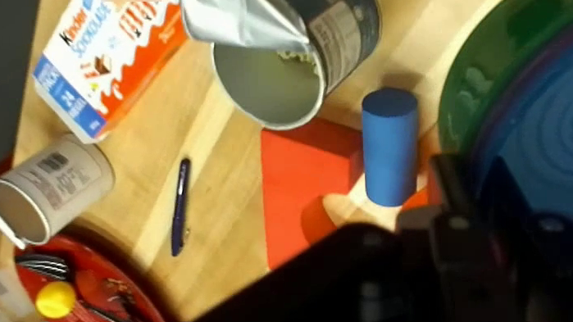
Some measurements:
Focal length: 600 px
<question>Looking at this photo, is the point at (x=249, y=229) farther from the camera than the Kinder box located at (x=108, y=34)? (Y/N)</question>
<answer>Y</answer>
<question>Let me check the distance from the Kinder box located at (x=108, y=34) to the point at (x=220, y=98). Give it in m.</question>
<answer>0.100</answer>
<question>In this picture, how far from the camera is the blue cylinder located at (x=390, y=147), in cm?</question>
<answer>39.7</answer>
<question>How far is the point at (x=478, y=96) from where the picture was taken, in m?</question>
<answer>0.159</answer>
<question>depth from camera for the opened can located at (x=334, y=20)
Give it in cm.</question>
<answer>34.7</answer>
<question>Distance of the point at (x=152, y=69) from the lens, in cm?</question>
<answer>50.0</answer>
